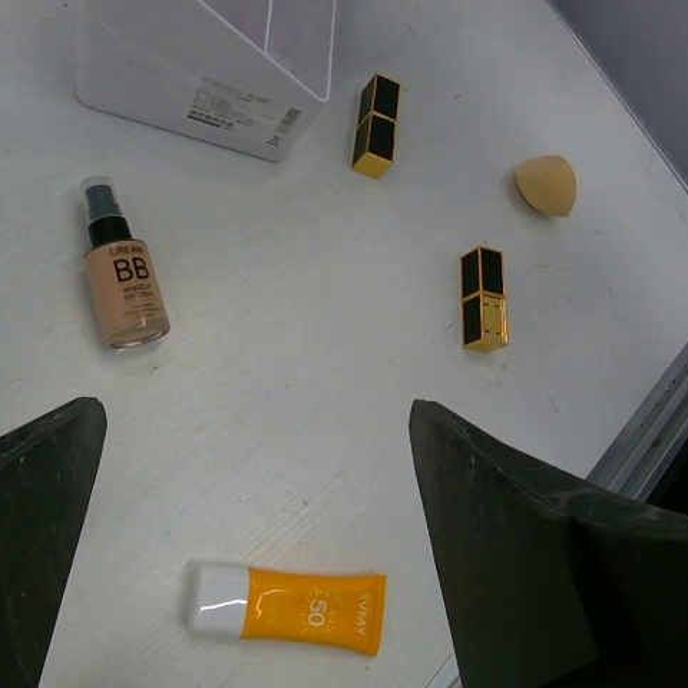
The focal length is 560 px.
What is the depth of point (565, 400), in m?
0.434
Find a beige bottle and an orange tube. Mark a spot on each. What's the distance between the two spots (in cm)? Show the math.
Beige bottle: at (123, 288), depth: about 29.8 cm
Orange tube: at (285, 608), depth: about 30.1 cm
Gap across the image: about 19.1 cm
Depth gap = 30.1 - 29.8 = 0.3 cm
Distance = sqrt(gap across the image^2 + depth gap^2) = sqrt(19.1^2 + 0.3^2) = 19.1 cm
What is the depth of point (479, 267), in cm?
40.9
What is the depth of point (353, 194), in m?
0.411
